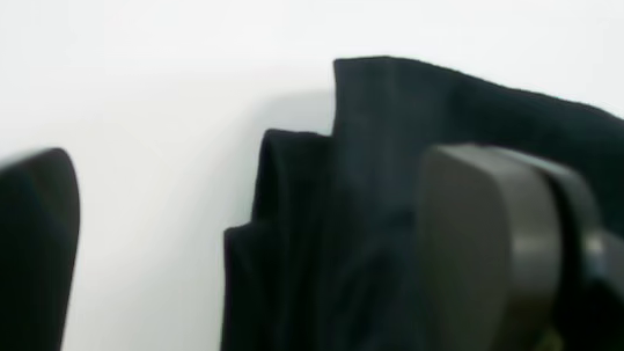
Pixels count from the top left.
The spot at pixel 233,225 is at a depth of 19.9 cm.
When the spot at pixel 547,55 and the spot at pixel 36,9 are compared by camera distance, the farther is the spot at pixel 36,9.
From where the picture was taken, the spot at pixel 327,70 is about 20.3 cm away.
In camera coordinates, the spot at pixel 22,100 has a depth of 22.5 cm.
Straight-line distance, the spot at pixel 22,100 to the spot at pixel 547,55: 17.7 cm.
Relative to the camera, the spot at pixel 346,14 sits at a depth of 20.7 cm.
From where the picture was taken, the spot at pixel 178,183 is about 20.7 cm away.
